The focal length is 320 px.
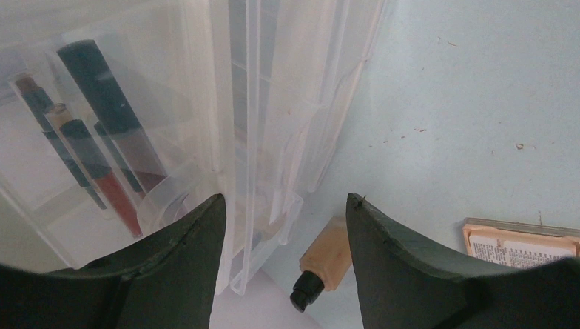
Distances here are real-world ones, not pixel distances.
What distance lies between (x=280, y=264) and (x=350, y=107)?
326 millimetres

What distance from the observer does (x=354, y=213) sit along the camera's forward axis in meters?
0.127

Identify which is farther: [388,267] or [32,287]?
[388,267]

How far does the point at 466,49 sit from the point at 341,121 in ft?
0.342

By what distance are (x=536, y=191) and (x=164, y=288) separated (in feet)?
0.734

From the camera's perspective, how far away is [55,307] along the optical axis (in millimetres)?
45

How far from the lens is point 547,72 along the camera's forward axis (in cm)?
16.2

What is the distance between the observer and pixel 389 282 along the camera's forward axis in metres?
0.085

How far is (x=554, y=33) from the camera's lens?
15.2 cm

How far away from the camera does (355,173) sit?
0.939ft

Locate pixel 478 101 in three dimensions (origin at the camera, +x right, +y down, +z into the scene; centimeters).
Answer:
(11.3, -3.8, 19.0)

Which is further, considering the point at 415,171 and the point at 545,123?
the point at 415,171

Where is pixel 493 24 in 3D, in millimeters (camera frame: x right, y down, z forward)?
(106, -73, 164)

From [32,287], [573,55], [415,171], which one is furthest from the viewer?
[415,171]

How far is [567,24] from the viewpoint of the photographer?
0.483ft

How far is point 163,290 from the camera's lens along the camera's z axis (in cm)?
7.4

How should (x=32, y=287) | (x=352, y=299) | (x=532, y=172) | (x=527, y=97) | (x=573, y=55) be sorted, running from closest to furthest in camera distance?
(x=32, y=287), (x=573, y=55), (x=527, y=97), (x=532, y=172), (x=352, y=299)

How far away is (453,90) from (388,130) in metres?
0.055

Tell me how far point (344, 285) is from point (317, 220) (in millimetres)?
116

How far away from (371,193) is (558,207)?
132mm

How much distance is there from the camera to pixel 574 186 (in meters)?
0.185

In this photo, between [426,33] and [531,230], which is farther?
[531,230]

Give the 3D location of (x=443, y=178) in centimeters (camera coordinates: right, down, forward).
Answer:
(11.4, 1.1, 23.5)
